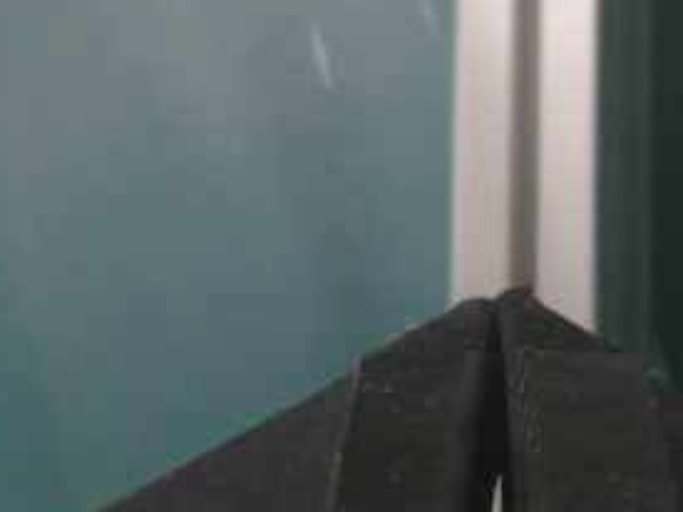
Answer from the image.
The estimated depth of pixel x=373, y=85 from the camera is 39.1cm.
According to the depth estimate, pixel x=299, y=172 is 39.4cm from the camera.
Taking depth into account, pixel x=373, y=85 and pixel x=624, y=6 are 6.7cm apart.
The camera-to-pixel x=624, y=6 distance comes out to 35.4cm.
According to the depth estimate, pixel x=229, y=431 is 39.0cm from the camera.
